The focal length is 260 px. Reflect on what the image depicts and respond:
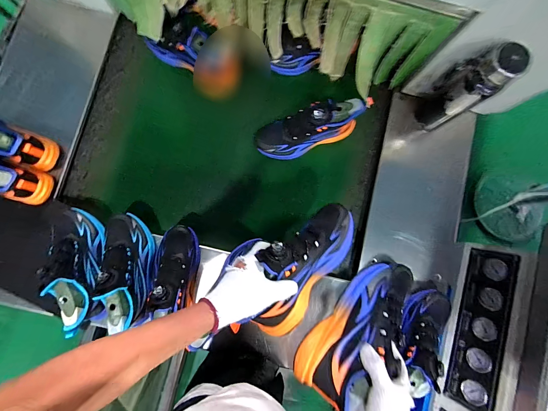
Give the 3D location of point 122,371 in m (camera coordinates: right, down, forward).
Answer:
(-0.177, 0.193, 0.300)

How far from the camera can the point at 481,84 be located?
1.734 feet

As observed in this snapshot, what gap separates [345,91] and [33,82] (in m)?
0.805

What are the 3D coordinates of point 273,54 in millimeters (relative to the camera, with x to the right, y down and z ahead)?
(0, -390, 663)

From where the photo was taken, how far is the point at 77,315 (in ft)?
1.664

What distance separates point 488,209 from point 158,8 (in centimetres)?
161.2

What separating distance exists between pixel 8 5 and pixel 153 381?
55.34 inches

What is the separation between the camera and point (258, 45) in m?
0.603

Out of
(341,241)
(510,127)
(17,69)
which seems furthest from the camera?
(510,127)

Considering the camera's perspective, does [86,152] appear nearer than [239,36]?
No

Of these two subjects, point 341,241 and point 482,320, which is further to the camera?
point 482,320

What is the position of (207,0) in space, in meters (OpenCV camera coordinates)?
(-0.144, -0.444, 0.558)

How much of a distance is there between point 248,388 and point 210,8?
0.756 meters

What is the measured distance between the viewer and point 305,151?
67.2cm

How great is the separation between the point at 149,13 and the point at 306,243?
65.6 centimetres

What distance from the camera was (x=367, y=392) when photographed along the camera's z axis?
39.2 centimetres

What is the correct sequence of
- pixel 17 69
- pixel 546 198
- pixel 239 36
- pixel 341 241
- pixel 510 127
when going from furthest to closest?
1. pixel 510 127
2. pixel 546 198
3. pixel 17 69
4. pixel 239 36
5. pixel 341 241

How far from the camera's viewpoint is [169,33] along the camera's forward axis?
1.982 ft

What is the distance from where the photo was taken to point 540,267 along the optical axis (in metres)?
0.511

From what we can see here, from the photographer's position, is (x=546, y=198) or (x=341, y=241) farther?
(x=546, y=198)

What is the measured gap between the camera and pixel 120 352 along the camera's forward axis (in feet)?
0.993

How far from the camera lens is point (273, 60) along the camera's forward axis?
26.48 inches

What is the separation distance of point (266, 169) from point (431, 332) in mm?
539
